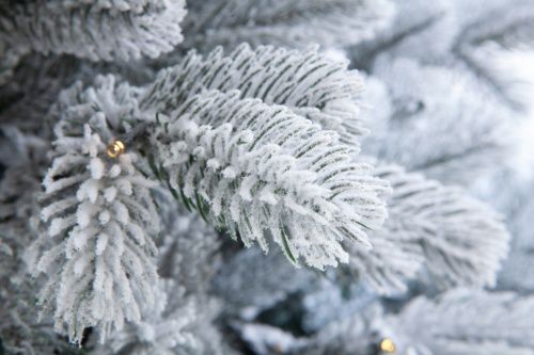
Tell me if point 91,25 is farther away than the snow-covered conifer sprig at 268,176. yes
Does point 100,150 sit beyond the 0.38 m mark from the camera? no
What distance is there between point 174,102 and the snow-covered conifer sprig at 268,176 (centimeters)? 9.4
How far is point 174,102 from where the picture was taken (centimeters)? 30.6
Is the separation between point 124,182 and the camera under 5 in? no
